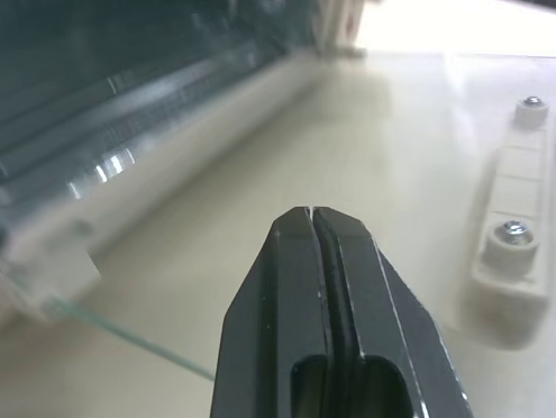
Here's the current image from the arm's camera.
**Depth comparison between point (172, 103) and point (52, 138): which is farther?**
That would be point (172, 103).

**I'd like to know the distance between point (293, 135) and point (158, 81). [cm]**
8.2 centimetres or so.

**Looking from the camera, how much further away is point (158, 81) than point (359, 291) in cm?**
The gap is 16.5 centimetres.

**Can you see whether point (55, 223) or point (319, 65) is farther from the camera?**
Point (319, 65), it's more distant.

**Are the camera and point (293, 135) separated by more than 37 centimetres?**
no

